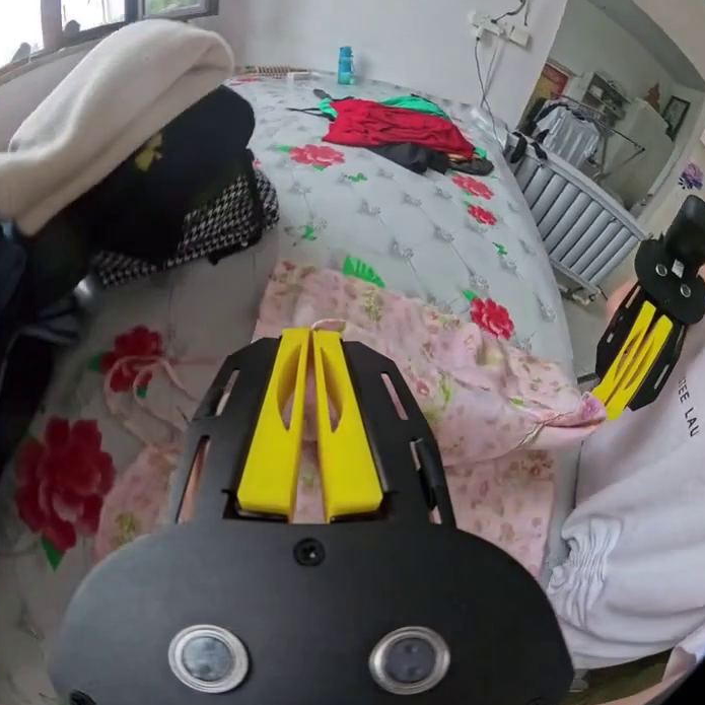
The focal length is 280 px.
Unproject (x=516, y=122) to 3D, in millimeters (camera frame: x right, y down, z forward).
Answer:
(933, -1193, 1077)

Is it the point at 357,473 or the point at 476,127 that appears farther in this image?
the point at 476,127

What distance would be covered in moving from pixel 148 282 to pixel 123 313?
54mm

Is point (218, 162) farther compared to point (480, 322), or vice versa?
point (480, 322)

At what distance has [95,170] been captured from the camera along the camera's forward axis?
0.449 feet

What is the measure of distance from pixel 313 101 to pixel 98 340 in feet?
3.394

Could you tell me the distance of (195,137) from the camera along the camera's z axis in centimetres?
21.3

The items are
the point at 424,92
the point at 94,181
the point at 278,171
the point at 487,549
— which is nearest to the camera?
the point at 487,549

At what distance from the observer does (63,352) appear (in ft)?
0.726

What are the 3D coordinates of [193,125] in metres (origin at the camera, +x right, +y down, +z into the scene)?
(-0.157, -0.233, 0.201)

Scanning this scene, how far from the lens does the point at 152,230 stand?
24.4cm

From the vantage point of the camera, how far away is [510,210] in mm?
604

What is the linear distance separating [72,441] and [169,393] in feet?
0.407

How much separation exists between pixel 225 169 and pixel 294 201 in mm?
163

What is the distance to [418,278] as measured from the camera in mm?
376

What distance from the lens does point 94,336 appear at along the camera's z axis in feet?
0.797

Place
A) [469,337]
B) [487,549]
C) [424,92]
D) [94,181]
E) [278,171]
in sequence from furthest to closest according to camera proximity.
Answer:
[424,92] > [278,171] > [469,337] > [94,181] > [487,549]

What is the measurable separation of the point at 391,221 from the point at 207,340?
0.341 m

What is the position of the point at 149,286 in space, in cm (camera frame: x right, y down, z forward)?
(-25.4, -8.1, 29.2)

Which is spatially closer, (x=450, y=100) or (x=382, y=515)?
(x=382, y=515)

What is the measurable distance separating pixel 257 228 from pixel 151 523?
36.0 cm

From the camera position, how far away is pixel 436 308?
355 mm

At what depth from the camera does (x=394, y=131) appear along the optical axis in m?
0.633
